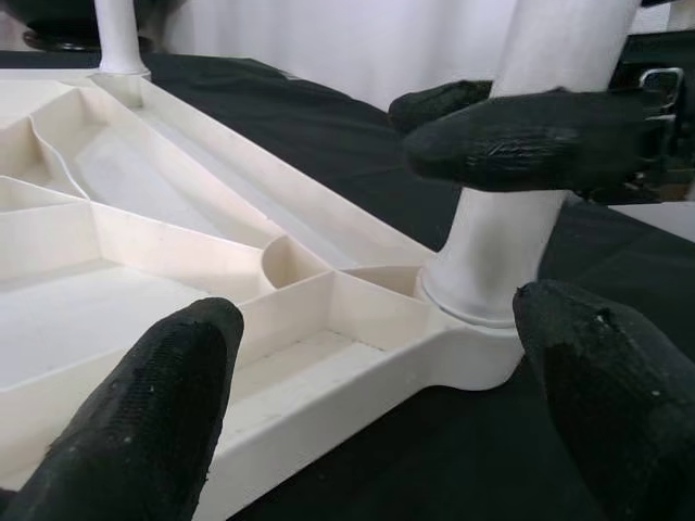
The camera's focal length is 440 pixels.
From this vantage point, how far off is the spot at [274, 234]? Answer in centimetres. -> About 24.9 centimetres from the camera.
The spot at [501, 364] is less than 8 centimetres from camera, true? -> No.
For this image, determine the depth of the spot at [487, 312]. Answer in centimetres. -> Roughly 19.4 centimetres from the viewpoint.
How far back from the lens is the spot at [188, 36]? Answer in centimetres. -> Its depth is about 92.0 centimetres.
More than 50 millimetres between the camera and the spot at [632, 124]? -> Yes.
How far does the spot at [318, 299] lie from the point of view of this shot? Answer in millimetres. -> Approximately 210 millimetres.
